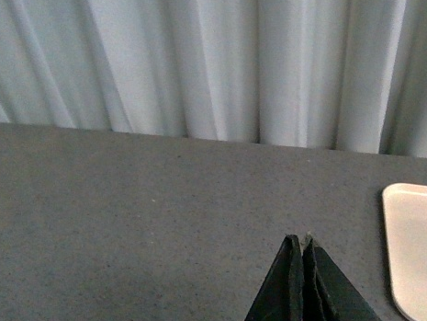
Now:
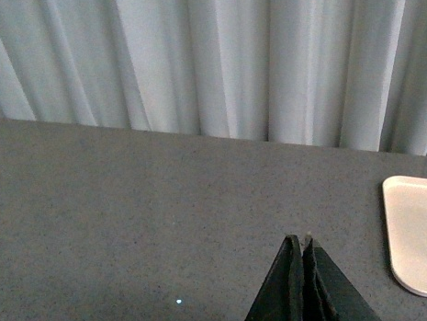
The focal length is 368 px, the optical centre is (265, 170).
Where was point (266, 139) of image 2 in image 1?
[257, 141]
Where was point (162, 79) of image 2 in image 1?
[143, 78]
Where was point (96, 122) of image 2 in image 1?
[74, 124]
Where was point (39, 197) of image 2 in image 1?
[6, 212]
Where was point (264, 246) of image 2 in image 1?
[250, 270]
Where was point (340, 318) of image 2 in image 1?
on the gripper
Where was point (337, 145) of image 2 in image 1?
[333, 147]
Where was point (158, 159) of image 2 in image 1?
[139, 166]
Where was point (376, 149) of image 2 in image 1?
[375, 151]
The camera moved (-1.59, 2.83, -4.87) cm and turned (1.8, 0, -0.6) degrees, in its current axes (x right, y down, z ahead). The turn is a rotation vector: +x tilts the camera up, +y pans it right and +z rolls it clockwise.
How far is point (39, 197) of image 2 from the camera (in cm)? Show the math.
Same point in image 1: (6, 212)
Lens distortion: small
Without the rotation = (6, 212) rotated by (-1.8, 0, 0.6) degrees = (4, 221)
Disparity in x = 4 - 39 = -35 px
Pixels from centre = 4 - 265 = -261 px
Depth = (focal length * move right - pixels from centre * move ahead) / disparity = (368 * (-1.59) - (-261) * (-4.87)) / (-35) = (-585.12 - 1271.07) / (-35) = -1856.19 / (-35) = 53.0 cm
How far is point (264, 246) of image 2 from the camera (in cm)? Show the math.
Same point in image 1: (250, 270)
Lens distortion: small
Without the rotation = (250, 270) rotated by (-1.8, 0, 0.6) degrees = (249, 282)
Disparity in y = 282 - 246 = 36 px
Pixels from centre = 282 - 170 = 112 px
Depth = (focal length * move down - pixels from centre * move ahead) / disparity = (368 * 2.83 - 112 * (-4.87)) / 36 = (1041.44 - (-545.44)) / 36 = 1586.88 / 36 = 44.1 cm
